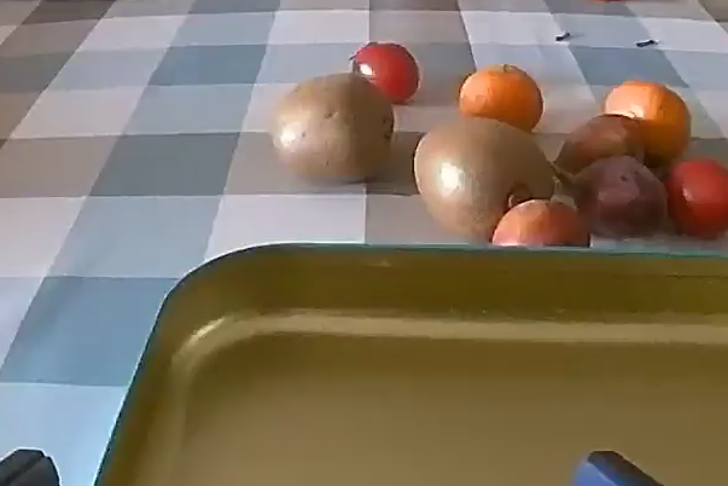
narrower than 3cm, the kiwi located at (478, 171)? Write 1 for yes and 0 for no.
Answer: 0
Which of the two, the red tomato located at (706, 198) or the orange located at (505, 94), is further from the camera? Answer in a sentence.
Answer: Of the red tomato located at (706, 198) and the orange located at (505, 94), the more distant from the viewpoint is the orange.
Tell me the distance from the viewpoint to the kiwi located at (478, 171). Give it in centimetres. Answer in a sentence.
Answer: The kiwi located at (478, 171) appears at a camera distance of 34.9cm.
